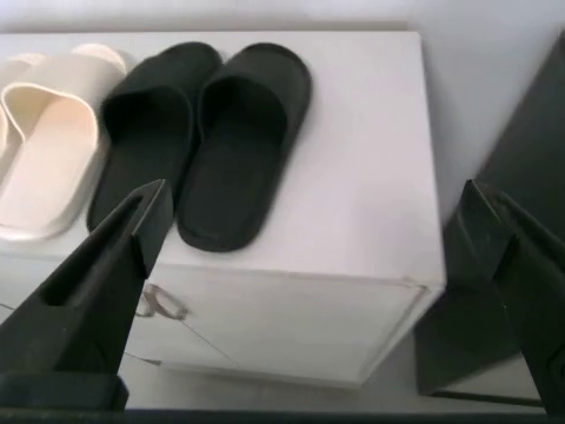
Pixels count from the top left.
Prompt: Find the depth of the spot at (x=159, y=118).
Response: roughly 40.5 cm

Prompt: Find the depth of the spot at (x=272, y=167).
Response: roughly 36.5 cm

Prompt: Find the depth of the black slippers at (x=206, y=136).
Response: roughly 38.5 cm

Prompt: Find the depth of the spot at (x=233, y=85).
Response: roughly 38.6 cm

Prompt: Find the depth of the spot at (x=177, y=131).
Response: roughly 39.4 cm

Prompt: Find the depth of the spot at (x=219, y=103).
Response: roughly 38.9 cm

